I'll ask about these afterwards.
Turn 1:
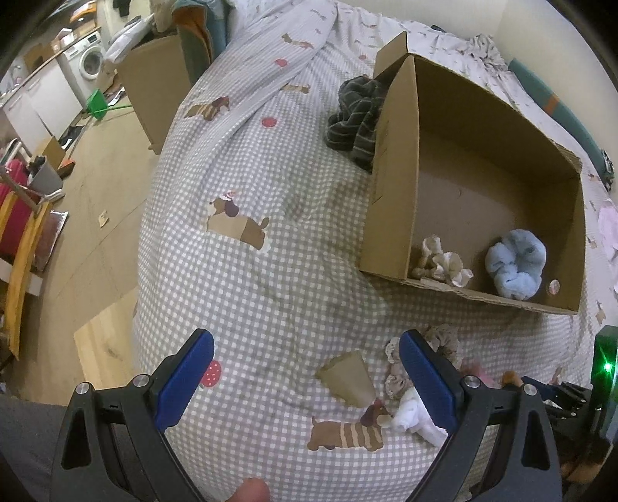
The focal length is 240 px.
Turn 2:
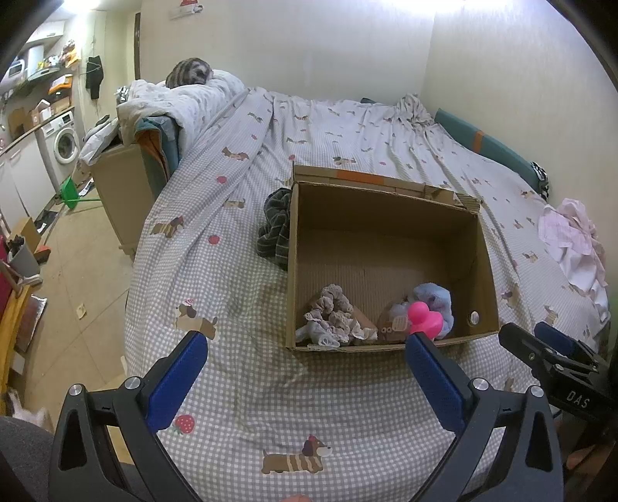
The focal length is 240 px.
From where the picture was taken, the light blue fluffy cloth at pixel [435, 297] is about 288 mm away.
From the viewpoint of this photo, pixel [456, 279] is 343 mm away.
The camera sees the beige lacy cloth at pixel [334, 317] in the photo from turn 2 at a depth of 283 mm.
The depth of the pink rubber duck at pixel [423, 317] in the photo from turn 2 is 259 mm.
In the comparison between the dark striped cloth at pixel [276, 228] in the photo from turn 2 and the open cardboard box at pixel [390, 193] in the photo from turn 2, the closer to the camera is the open cardboard box.
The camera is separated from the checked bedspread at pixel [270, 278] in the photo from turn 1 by 198 mm.
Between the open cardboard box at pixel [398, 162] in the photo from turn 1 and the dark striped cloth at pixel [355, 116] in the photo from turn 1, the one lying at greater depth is the dark striped cloth.
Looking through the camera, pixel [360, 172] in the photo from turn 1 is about 249 mm away.
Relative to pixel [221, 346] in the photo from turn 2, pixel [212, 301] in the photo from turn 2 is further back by 46 mm.
